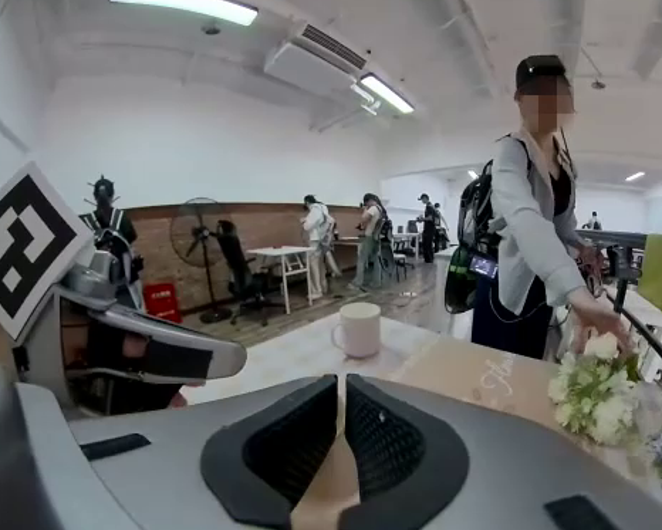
**the surface at (478, 372) or the surface at (381, 293) nearer to camera**
surface at (478, 372)

**Please determine how far apart the surface at (364, 216) and the surface at (353, 154) are. I need it in metres. Number only.**
1.67

**Which is nearer to the camera, would you say: the surface at (364, 216) or the surface at (237, 199)?**
surface at (237, 199)

**Please compute the straight-line distance between the surface at (264, 176) and the surface at (230, 191). I need it in metres. Number only.**
0.54

**Depth reading at the surface at (353, 154) in metres? Number only.**
3.93

**What is the depth value of the surface at (230, 191) in metres? Number only.**
2.61

